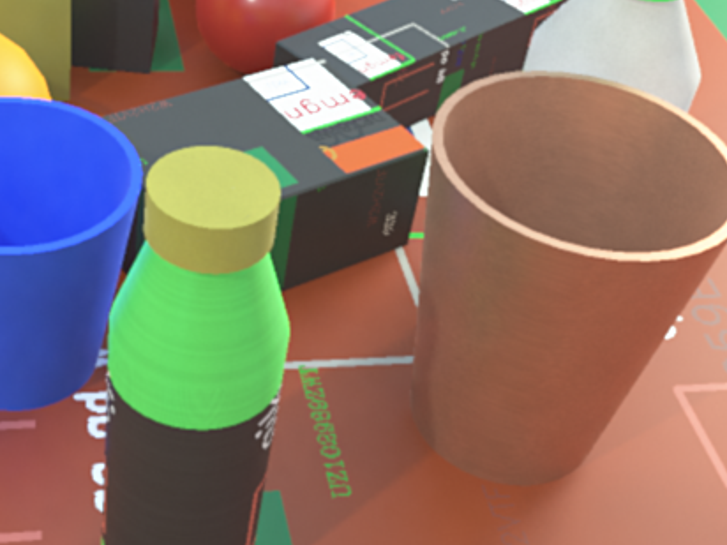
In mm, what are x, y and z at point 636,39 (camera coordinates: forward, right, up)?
(418, 86, 74)

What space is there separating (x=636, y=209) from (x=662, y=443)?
8.4 centimetres

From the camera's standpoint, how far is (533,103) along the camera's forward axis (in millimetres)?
409

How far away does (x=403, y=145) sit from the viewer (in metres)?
0.47

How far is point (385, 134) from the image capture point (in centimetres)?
47.7

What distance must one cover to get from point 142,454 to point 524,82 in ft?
0.56

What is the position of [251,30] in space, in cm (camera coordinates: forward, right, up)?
(54.4, -4.7, 10.2)

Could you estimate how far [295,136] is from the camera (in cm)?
46.7

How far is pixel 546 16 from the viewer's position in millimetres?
598

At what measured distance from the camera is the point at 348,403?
1.430ft

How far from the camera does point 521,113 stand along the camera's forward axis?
1.346 ft

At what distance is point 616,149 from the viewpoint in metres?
0.41

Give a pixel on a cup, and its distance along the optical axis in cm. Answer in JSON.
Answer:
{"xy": [11, 196], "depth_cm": 42.3}

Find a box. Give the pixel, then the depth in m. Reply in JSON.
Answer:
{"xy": [449, 29], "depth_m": 0.562}
